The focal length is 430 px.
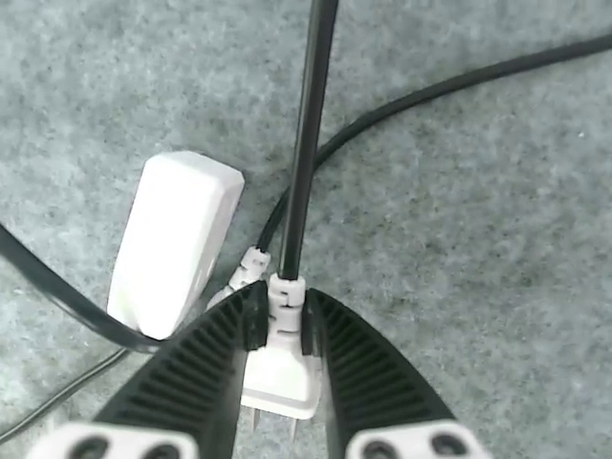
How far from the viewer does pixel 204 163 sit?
119mm

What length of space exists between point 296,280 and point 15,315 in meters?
0.11

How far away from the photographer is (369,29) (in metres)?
0.12

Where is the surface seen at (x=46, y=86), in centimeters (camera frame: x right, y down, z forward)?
(-8.1, -4.4, 13.9)

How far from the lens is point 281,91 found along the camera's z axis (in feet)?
0.42

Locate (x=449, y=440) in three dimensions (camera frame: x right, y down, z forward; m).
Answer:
(0.025, 0.037, 0.075)

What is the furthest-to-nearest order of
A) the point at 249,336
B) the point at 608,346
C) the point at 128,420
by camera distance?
the point at 608,346, the point at 249,336, the point at 128,420

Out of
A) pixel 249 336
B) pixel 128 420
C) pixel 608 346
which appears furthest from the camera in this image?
pixel 608 346

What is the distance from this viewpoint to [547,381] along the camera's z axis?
13.7 centimetres

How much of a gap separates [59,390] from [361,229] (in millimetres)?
126

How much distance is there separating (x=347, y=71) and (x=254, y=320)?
0.245ft

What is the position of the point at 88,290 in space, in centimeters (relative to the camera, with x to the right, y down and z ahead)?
(-7.4, 2.3, 15.1)

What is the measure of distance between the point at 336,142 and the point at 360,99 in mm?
14

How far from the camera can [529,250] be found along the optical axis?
0.13m

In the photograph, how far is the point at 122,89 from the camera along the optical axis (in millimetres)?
136

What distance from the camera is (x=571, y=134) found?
0.404 feet

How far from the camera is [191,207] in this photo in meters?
0.11

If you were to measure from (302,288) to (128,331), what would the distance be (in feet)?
0.15

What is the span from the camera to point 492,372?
0.14m

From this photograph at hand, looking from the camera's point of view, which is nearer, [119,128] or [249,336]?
[249,336]

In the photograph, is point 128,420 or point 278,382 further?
point 278,382

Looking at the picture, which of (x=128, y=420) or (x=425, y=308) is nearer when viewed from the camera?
(x=128, y=420)

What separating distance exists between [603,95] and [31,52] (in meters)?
0.17
